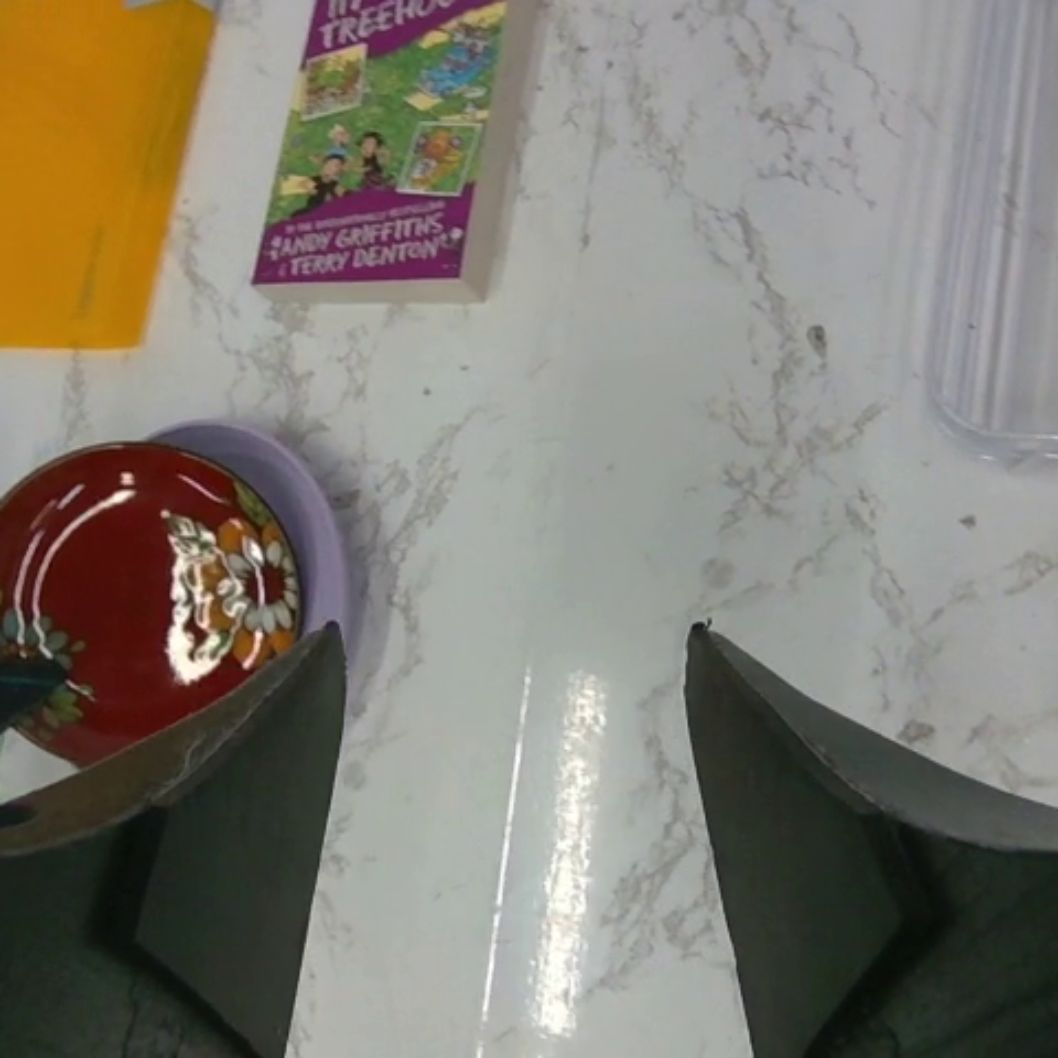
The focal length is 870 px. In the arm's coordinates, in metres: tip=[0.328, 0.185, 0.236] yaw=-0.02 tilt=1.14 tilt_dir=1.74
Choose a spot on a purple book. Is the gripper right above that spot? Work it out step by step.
Purple book: at (400, 133)
Where the gripper would land: (727, 700)
Error right in the picture ~ -0.140 m
Error up in the picture ~ 0.284 m
Picture right, in the arm's axes = (cos(yaw), sin(yaw)) = (cos(-0.02), sin(-0.02)) = (1.000, -0.020)
Picture up, in the arm's axes = (-sin(yaw), cos(yaw)) = (0.020, 1.000)
Move = error right * picture right + error up * picture up = -0.140 * (1.000, -0.020) + 0.284 * (0.020, 1.000) = (-0.134, 0.287) m
New position = tip + move = (0.328, 0.185) + (-0.134, 0.287) = (0.194, 0.472) m
Length of the move = sqrt((-0.134)**2 + 0.287**2) = 0.317 m
Lined up (within 0.02 m)? 0.317 >= 0.02, so no
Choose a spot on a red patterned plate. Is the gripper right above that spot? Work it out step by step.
Red patterned plate: at (128, 563)
Where the gripper would land: (727, 700)
Error right in the picture ~ -0.283 m
Error up in the picture ~ 0.072 m
Picture right, in the arm's axes = (cos(yaw), sin(yaw)) = (cos(-0.02), sin(-0.02)) = (1.000, -0.020)
Picture up, in the arm's axes = (-sin(yaw), cos(yaw)) = (0.020, 1.000)
Move = error right * picture right + error up * picture up = -0.283 * (1.000, -0.020) + 0.072 * (0.020, 1.000) = (-0.282, 0.078) m
New position = tip + move = (0.328, 0.185) + (-0.282, 0.078) = (0.046, 0.263) m
Length of the move = sqrt((-0.282)**2 + 0.078**2) = 0.293 m
Lined up (within 0.02 m)? 0.293 >= 0.02, so no
